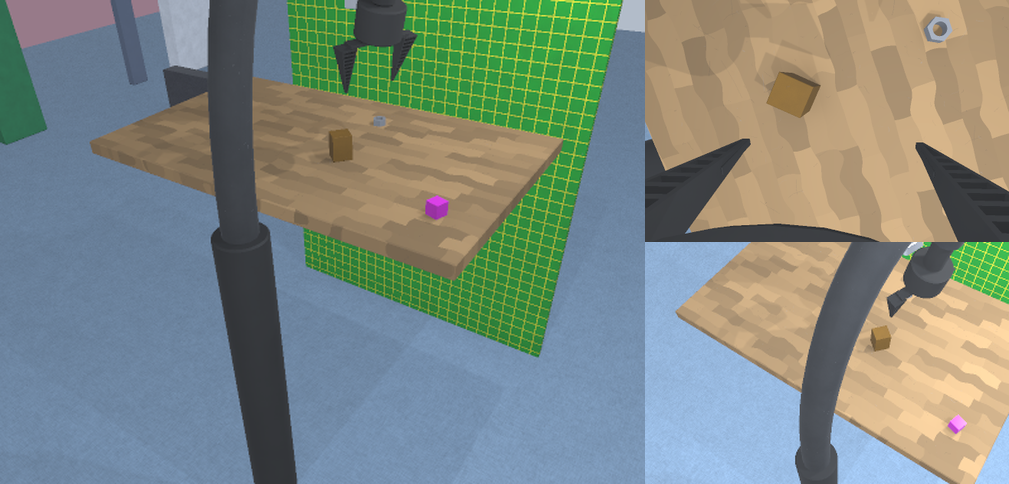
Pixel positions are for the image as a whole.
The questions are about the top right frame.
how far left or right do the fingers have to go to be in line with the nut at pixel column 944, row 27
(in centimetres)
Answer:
Best guess: 12.1 centimetres right.
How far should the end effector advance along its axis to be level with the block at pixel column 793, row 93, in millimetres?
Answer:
Roughly 88 millimetres ahead of the tips.
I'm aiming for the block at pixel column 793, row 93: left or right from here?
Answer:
My answer: left.
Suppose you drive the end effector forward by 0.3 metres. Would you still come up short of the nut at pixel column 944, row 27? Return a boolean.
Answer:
false
